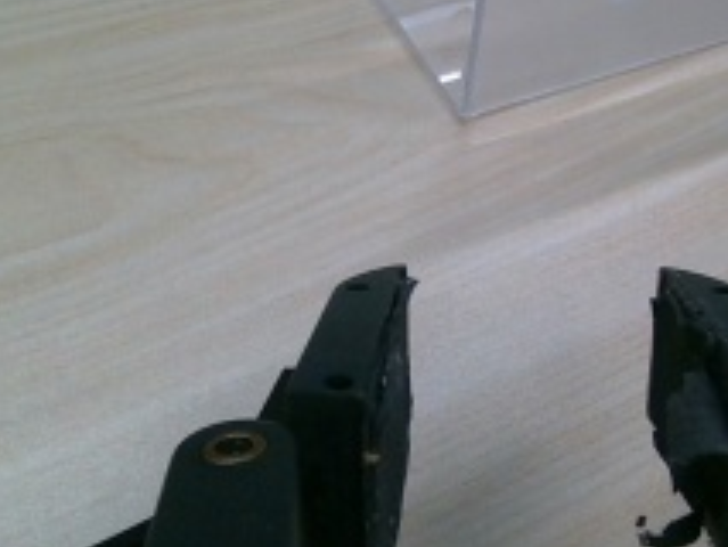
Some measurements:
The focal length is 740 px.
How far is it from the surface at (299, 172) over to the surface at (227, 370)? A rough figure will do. 5 centimetres.
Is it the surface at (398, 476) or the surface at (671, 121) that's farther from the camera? The surface at (671, 121).
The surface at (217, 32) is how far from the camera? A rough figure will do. 20 centimetres.
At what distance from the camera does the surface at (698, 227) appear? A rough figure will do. 17 centimetres.
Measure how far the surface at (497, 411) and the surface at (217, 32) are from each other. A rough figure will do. 13 centimetres.
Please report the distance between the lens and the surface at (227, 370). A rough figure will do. 15 centimetres.
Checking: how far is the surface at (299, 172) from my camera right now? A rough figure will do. 18 centimetres.
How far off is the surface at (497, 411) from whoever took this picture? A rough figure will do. 14 centimetres.
